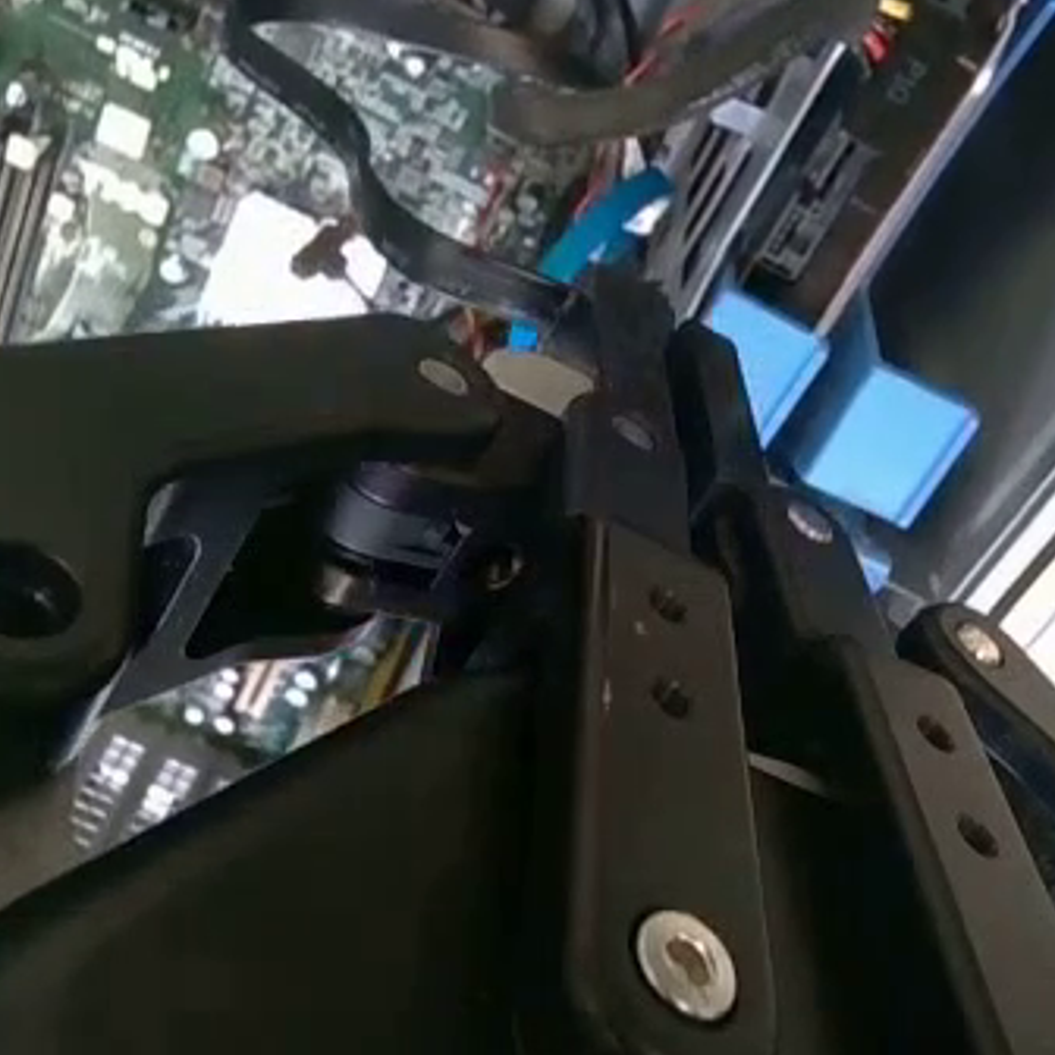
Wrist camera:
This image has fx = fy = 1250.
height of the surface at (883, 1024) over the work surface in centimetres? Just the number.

28.7

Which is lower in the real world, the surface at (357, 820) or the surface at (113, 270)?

surface at (113, 270)

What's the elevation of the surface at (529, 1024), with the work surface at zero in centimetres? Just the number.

29.6

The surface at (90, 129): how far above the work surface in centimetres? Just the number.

0.0

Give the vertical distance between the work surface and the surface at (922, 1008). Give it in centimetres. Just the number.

28.8

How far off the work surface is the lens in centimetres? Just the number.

33.7

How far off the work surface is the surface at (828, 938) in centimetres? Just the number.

28.1

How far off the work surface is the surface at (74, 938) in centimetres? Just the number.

29.9

